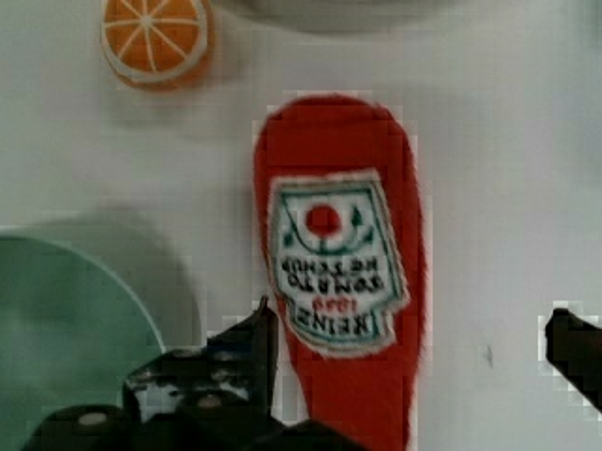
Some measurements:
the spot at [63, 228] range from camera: 272 millimeters
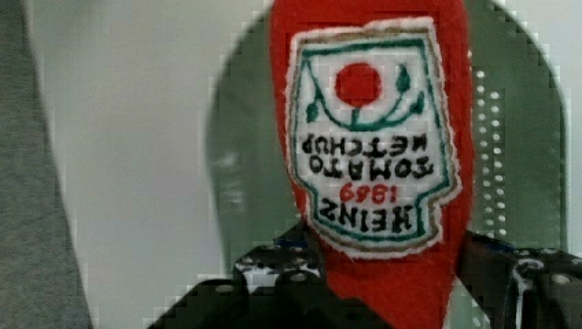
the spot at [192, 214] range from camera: 241 millimeters
